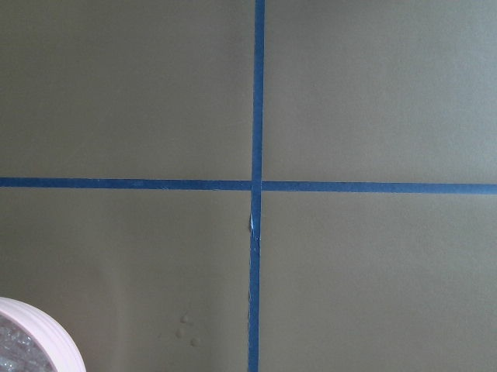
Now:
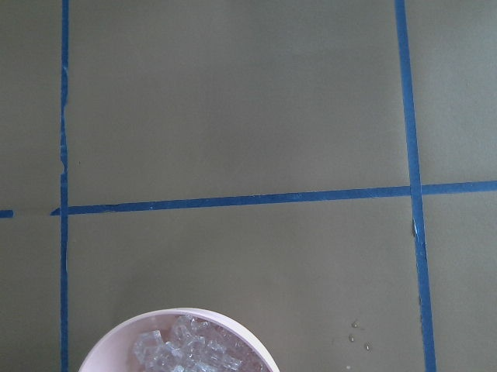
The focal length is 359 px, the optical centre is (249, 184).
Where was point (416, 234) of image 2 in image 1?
[252, 230]
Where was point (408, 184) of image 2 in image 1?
[250, 178]
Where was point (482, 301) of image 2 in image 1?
[307, 300]
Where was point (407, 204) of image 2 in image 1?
[246, 198]
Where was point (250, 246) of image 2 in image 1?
[82, 233]
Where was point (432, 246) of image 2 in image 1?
[266, 243]
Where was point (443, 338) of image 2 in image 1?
[267, 335]
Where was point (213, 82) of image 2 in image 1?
[60, 53]
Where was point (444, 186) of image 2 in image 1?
[283, 183]
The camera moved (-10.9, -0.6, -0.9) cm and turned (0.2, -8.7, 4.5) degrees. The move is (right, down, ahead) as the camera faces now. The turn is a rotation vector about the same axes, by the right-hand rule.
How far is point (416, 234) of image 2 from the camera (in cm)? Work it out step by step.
Match in image 1: (252, 230)
Lens distortion: small
Without the rotation = (252, 230) rotated by (-0.2, 8.7, -4.5) degrees = (311, 229)
Disparity in x = 311 − 416 = -105 px
Pixels from centre = 311 − 249 = 62 px
Depth = (focal length × move right − pixels from centre × move ahead) / disparity = (359 × (-10.9) − 62 × (-0.9)) / (-105) = (-3913.1 − (-55.8)) / (-105) = -3857.3 / (-105) = 36.7 cm
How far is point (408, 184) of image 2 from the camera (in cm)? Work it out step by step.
Match in image 1: (250, 178)
Lens distortion: small
Without the rotation = (250, 178) rotated by (-0.2, 8.7, -4.5) degrees = (304, 177)
Disparity in x = 304 − 408 = -104 px
Pixels from centre = 304 − 249 = 55 px
Depth = (focal length × move right − pixels from centre × move ahead) / disparity = (359 × (-10.9) − 55 × (-0.9)) / (-104) = (-3913.1 − (-49.5)) / (-104) = -3863.6 / (-104) = 37.1 cm
